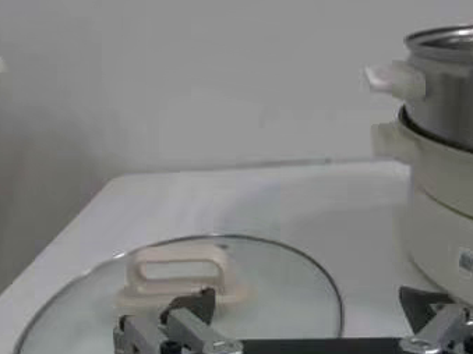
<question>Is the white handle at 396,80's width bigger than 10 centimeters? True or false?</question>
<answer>false</answer>
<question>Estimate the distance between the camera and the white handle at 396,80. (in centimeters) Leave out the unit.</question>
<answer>38.6</answer>
